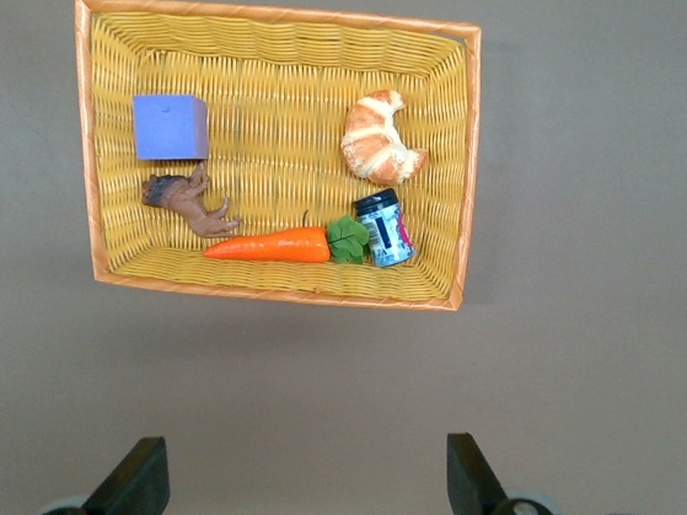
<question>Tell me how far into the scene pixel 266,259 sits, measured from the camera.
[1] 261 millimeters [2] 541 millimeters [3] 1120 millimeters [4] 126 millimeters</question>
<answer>[2] 541 millimeters</answer>
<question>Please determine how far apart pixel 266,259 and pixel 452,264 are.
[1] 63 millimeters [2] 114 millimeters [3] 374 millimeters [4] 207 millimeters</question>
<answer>[4] 207 millimeters</answer>
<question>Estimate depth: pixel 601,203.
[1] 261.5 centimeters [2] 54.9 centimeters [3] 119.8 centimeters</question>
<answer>[2] 54.9 centimeters</answer>
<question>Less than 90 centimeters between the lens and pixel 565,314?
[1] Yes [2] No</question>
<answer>[1] Yes</answer>
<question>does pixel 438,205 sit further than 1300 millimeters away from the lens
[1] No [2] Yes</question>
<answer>[1] No</answer>
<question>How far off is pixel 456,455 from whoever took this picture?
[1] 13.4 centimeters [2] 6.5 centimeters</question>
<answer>[1] 13.4 centimeters</answer>
